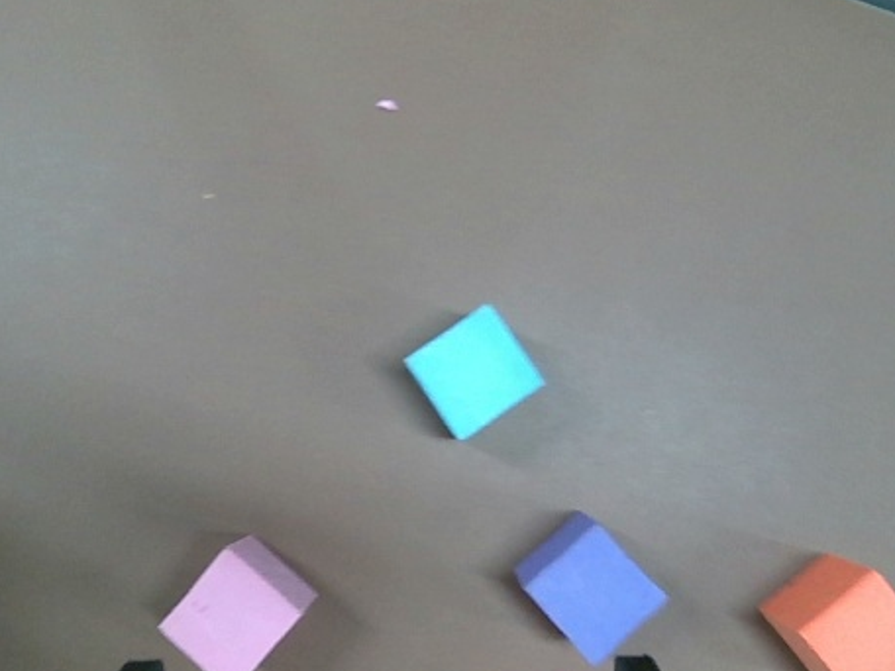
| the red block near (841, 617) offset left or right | Right by 25 centimetres. |
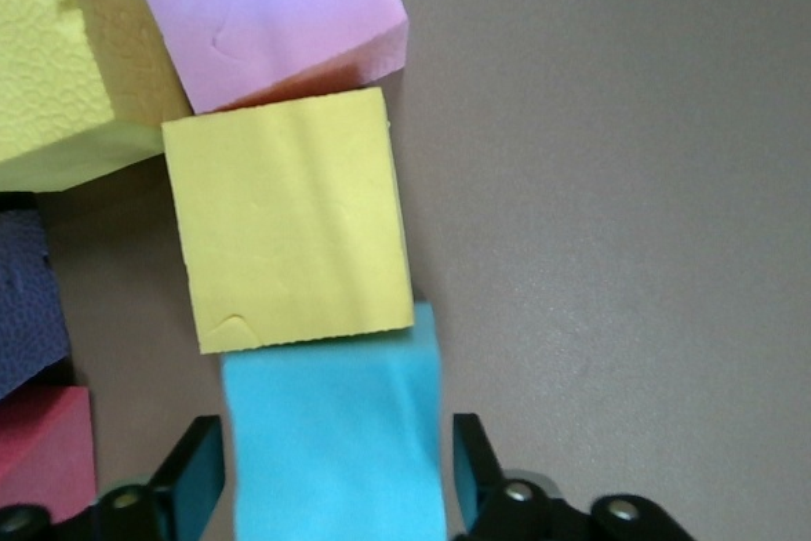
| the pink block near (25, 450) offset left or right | Left by 10 centimetres. |
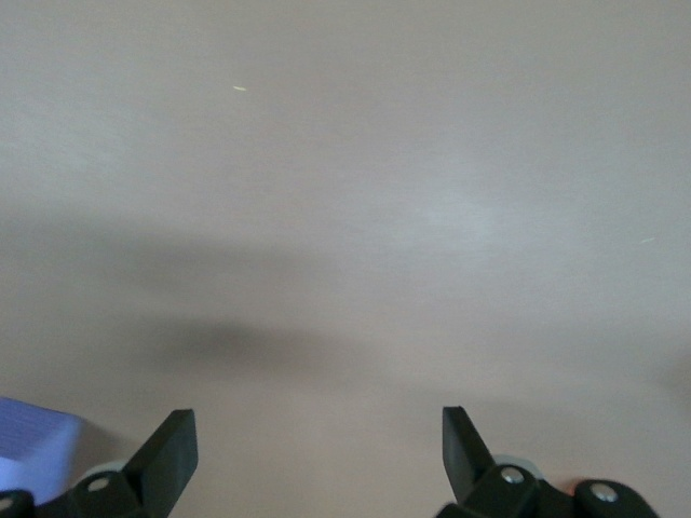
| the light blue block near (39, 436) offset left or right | Left by 19 centimetres. |
